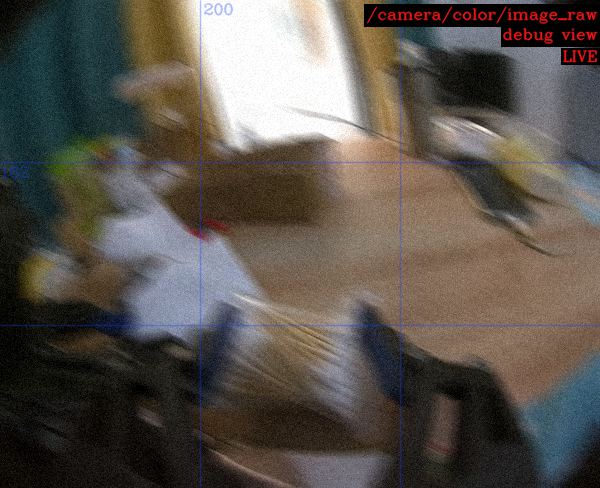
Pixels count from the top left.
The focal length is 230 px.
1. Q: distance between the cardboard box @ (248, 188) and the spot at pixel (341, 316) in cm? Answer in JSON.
{"estimate_cm": 18.5}
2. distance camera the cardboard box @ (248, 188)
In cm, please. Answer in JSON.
{"estimate_cm": 24.9}
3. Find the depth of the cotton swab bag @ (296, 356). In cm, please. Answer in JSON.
{"estimate_cm": 9.6}
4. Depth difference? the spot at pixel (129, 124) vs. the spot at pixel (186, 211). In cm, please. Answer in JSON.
{"estimate_cm": 24.2}
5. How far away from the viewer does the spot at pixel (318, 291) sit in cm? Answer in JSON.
{"estimate_cm": 17.8}
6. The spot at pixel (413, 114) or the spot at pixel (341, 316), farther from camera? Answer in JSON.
{"estimate": "spot at pixel (413, 114)"}
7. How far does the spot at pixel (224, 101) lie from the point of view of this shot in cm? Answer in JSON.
{"estimate_cm": 175.1}
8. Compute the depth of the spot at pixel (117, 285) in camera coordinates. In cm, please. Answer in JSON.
{"estimate_cm": 26.0}
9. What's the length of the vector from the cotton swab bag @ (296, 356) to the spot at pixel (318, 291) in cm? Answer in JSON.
{"estimate_cm": 8.5}
